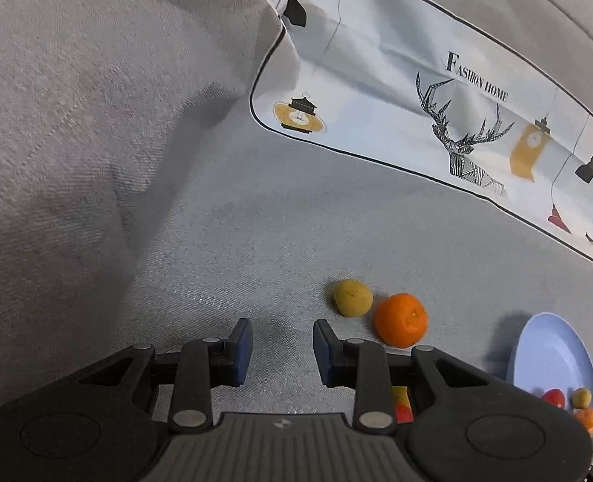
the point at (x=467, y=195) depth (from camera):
0.35 m
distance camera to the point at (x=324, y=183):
0.28 m
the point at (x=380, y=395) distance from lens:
0.07 m
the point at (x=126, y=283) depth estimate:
0.15 m
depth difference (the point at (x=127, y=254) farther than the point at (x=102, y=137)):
0.04 m
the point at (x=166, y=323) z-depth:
0.16 m
